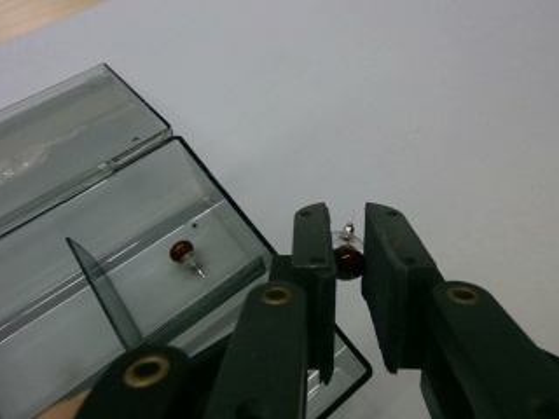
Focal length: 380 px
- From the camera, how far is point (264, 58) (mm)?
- 261 millimetres
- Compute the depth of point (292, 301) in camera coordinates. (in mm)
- 70 millimetres
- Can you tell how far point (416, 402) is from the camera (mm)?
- 150 millimetres
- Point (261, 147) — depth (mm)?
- 221 millimetres
